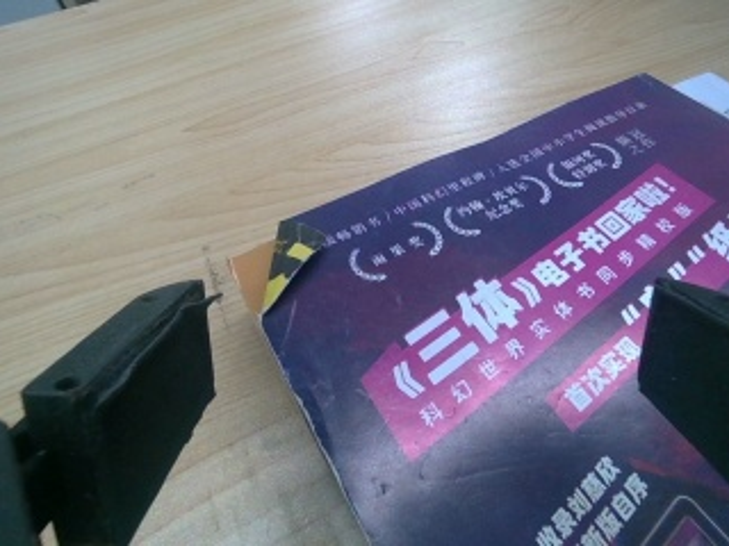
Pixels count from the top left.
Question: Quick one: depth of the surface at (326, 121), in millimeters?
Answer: Depth: 238 mm.

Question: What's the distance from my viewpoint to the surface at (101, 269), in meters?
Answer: Roughly 0.193 m from the viewpoint.

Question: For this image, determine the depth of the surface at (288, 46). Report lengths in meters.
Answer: Close to 0.284 m.

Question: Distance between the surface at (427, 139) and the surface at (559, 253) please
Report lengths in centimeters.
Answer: Roughly 9.8 cm in a straight line.

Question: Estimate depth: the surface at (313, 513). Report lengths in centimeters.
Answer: It's 13.4 cm away.

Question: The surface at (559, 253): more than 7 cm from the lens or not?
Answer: yes

